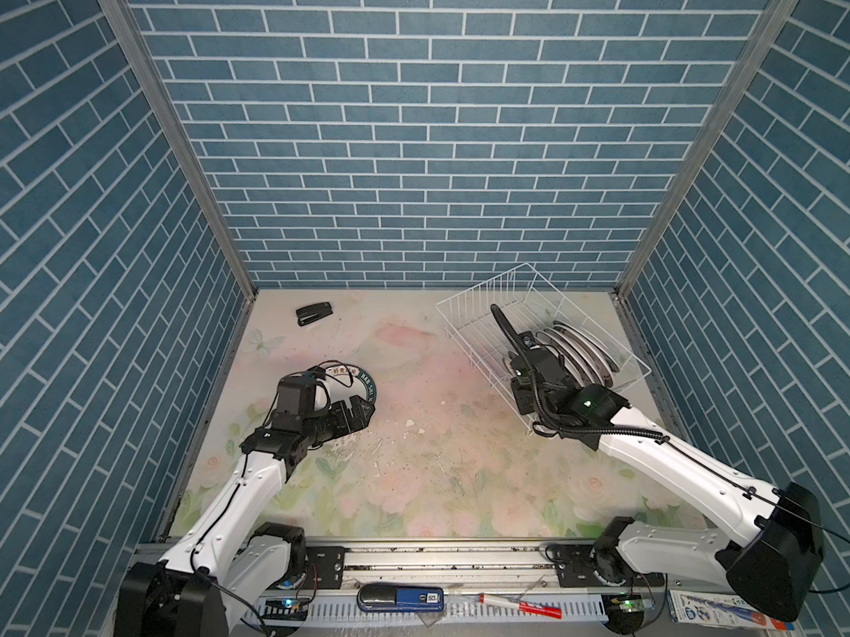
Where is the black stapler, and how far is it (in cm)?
(305, 315), 113.0 cm
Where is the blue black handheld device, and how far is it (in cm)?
(374, 596), 67.1 cm
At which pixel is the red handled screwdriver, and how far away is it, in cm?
(528, 609), 70.6 cm
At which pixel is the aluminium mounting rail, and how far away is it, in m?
(431, 585), 0.745 m
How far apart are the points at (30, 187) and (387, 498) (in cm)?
79.6
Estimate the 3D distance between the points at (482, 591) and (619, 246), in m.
0.958
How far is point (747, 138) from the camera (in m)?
0.806
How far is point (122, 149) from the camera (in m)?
0.739
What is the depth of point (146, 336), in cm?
79.8
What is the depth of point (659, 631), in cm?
69.3
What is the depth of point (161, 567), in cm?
41.5
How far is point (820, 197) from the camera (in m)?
0.653
